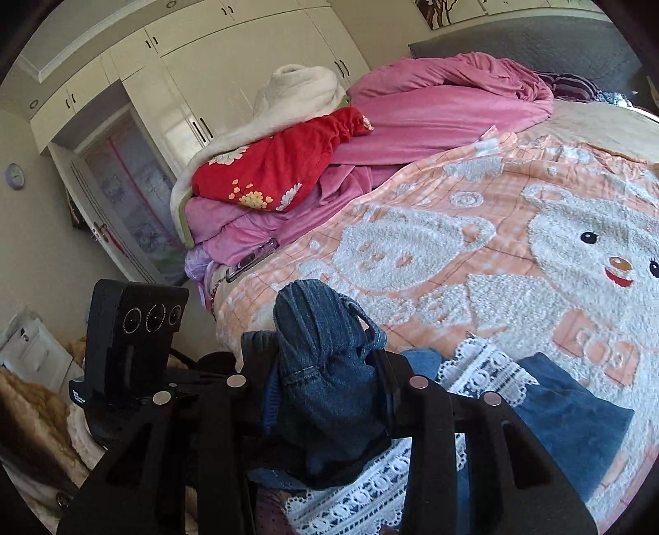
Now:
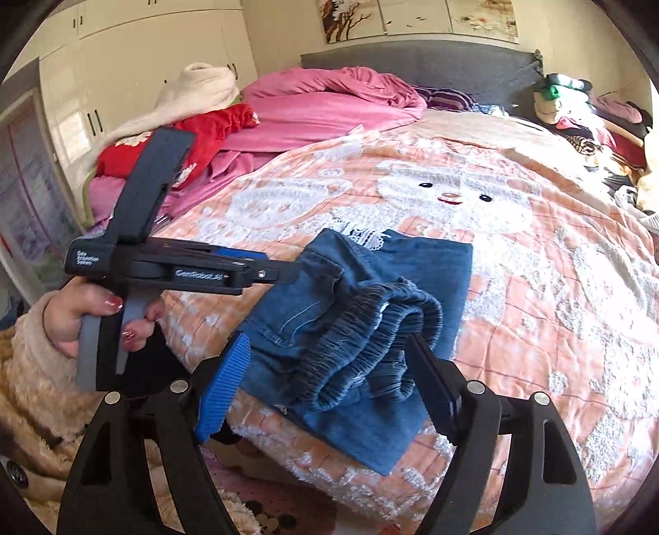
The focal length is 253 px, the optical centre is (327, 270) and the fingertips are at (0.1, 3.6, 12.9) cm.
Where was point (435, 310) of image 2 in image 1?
out of view
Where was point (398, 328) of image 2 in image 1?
out of view
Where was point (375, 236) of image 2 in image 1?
[519, 373]
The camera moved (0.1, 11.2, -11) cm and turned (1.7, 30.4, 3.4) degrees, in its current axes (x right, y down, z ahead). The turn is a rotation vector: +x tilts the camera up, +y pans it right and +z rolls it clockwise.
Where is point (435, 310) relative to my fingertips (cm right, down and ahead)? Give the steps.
In image 1: out of view, so can't triangulate
Depth ~ 18.2 cm
Right of the camera ~ 8.4 cm
Down from the camera ~ 3.1 cm
From the fingertips = (right, down, depth) - fingertips = (8.4, 3.1, 18.2) - (0.1, 3.6, 12.9) = (8.3, -0.5, 5.3) cm
Between the fingers? no
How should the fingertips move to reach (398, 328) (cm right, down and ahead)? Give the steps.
In image 1: out of view, so can't triangulate
Depth ~ 18.5 cm
Right of the camera ~ 5.4 cm
Down from the camera ~ 4.4 cm
From the fingertips = (right, down, depth) - fingertips = (5.4, 4.4, 18.5) - (0.1, 3.6, 12.9) = (5.3, 0.8, 5.6) cm
Between the fingers? no
